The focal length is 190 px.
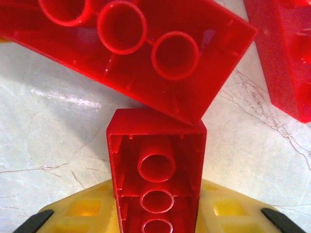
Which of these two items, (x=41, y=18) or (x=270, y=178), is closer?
(x=41, y=18)

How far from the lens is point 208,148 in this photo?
0.294 feet

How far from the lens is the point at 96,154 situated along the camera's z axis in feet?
0.302

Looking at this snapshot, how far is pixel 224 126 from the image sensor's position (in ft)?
0.278

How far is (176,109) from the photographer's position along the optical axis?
0.186 ft

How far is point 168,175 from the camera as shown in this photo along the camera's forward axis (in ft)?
0.210

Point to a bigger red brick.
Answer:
(140, 48)

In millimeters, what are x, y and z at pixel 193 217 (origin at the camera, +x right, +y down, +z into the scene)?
(16, 39, 73)

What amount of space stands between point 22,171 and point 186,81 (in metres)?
0.094

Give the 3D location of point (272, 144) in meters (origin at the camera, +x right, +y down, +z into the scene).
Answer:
(0.055, 0.013, 0.088)

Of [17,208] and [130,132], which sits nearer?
[130,132]

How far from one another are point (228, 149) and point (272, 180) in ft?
0.106

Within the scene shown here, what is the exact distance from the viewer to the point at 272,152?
90mm

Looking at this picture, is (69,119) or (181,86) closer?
(181,86)

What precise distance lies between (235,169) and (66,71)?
8.9 centimetres

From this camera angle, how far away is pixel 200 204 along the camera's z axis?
0.068 metres

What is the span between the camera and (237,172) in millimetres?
95

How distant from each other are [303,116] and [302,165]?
0.148 feet
